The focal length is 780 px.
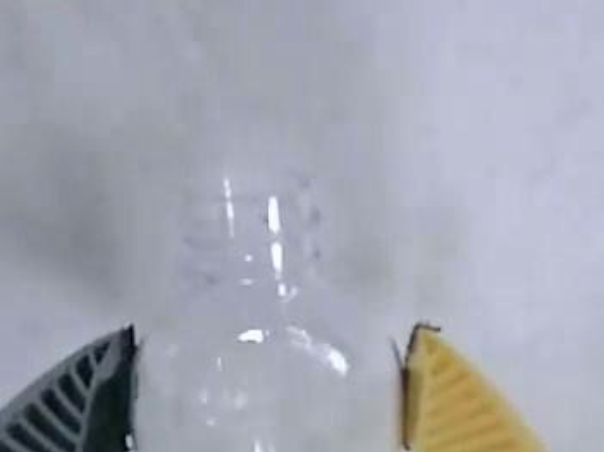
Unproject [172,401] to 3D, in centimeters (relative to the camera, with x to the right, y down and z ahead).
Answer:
(-2.1, 2.8, 12.3)

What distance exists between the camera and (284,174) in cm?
13.8

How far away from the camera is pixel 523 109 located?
140 millimetres

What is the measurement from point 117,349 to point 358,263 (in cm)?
4.7

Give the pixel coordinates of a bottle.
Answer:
(262, 250)

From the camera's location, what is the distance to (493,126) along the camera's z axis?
0.460 feet

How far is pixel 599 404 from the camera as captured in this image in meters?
0.156

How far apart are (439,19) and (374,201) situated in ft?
0.107

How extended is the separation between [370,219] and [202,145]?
0.108 ft

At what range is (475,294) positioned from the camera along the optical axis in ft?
0.482

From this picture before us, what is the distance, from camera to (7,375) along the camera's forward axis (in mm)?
139

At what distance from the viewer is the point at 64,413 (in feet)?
0.343

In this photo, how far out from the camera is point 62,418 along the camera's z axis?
0.339 ft

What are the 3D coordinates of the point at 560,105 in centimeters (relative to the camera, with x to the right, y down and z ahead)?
(4.4, -2.1, 14.1)
